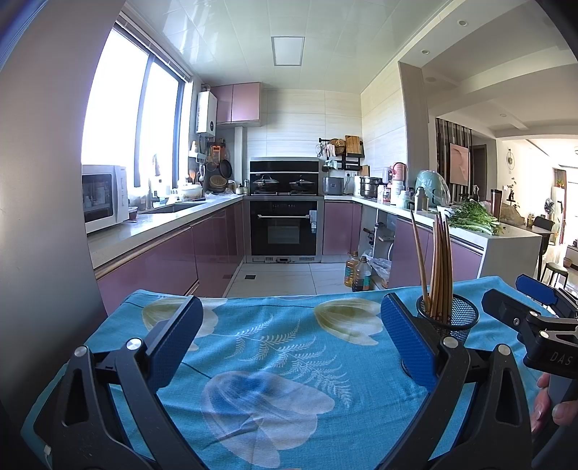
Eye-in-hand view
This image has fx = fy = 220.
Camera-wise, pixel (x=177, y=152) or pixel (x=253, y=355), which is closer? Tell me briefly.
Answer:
That's pixel (x=253, y=355).
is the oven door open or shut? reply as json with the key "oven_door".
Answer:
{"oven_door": "shut"}
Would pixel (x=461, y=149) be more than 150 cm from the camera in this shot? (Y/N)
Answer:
Y
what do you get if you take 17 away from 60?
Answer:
forty-three
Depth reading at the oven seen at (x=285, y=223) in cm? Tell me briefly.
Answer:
Its depth is about 246 cm.
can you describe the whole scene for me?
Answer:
it's a kitchen with glossy purple cabinets, pale counters and a large window on the left, seen from behind a table with a blue patterned cloth. a black mesh cup holding chopsticks stands on the right side of the table, and black robot grippers reach in from the bottom and right edges. past the counter on the right, there's a brighter room with some seating.
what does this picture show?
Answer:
a kitchen with purple cabinets behind a table covered in a blue cloth, with black robot grippers in the foreground.
